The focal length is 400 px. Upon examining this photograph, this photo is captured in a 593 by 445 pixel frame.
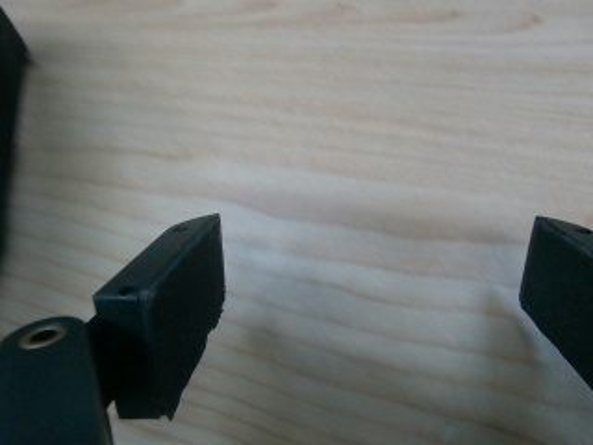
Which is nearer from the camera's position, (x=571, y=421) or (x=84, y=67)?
(x=571, y=421)

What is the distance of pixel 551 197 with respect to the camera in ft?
0.383

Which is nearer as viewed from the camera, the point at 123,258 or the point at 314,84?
the point at 123,258

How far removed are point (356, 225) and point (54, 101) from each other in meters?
0.141

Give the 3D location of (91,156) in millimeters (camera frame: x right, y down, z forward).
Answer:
(-75, -24, 156)

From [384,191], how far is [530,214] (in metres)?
0.045

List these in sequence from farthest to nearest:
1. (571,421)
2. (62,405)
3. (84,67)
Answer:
1. (84,67)
2. (571,421)
3. (62,405)

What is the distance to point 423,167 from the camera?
13.0 cm

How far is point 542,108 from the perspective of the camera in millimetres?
135

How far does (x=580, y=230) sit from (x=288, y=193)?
0.083 meters

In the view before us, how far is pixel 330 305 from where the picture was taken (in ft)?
0.366

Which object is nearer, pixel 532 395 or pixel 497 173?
pixel 532 395

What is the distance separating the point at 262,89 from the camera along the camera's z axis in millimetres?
161

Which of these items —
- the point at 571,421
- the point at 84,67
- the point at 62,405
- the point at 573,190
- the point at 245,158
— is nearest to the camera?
the point at 62,405

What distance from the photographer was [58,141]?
0.536 ft

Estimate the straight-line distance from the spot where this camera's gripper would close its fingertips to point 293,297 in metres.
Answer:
0.025

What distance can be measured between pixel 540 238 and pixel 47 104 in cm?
18.9

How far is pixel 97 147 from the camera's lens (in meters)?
0.159

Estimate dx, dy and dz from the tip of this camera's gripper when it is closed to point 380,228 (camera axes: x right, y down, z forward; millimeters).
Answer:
(7, -4, 10)

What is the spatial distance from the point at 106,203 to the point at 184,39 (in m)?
0.089

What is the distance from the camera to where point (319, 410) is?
0.322 feet

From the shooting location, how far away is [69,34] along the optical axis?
20.3 cm

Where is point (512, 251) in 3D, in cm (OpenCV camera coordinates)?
(6.2, 0.8, 11.0)

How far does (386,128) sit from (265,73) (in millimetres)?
58

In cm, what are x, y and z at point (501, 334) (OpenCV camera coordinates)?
(5.3, 2.9, 9.9)

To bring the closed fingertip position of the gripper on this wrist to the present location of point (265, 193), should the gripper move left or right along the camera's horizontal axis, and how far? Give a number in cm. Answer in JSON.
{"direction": "left", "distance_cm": 2.9}

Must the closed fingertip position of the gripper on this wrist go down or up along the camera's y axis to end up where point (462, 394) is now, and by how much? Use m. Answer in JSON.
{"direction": "down", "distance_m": 0.035}
